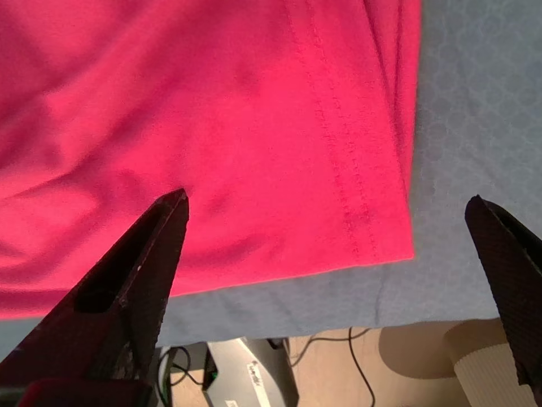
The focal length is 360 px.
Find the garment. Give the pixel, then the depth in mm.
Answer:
(161, 112), 125 mm

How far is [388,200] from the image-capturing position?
0.14 m

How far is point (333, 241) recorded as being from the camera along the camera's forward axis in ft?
0.50

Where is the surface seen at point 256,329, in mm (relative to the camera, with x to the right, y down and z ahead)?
(-8, 72, 210)

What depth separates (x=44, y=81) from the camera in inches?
4.70

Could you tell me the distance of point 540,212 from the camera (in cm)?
15.3

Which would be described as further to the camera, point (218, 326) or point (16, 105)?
point (218, 326)

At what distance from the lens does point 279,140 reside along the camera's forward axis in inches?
5.20

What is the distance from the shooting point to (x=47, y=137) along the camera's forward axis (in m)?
0.13

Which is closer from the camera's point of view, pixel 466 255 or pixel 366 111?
pixel 366 111

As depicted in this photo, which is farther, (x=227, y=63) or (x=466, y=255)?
(x=466, y=255)

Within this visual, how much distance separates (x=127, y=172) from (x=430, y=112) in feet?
0.37

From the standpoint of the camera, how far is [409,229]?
15.0 centimetres

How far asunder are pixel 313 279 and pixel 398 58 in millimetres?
109

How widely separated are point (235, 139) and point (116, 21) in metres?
0.05

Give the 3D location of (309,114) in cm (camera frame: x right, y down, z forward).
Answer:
(1.3, -3.1, 12.6)

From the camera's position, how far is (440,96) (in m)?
0.12

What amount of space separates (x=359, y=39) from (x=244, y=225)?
8.2 cm
